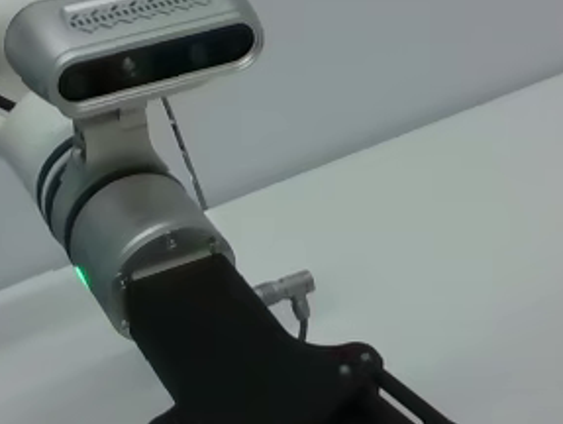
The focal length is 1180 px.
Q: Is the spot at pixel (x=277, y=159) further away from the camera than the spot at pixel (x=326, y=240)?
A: yes
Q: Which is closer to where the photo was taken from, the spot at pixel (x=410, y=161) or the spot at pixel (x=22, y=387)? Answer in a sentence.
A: The spot at pixel (x=22, y=387) sits closer.
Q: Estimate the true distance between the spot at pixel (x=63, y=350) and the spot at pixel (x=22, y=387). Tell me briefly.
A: About 4.2 centimeters, straight-line.
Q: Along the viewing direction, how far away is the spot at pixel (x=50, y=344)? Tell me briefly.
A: 77.3 centimeters.
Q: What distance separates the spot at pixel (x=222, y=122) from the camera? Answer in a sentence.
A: Its depth is about 91.1 centimeters.
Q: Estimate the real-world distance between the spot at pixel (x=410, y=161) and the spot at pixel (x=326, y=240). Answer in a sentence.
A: I'd say 12.6 centimeters.
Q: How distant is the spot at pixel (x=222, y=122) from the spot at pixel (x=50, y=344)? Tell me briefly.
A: About 23.3 centimeters apart.
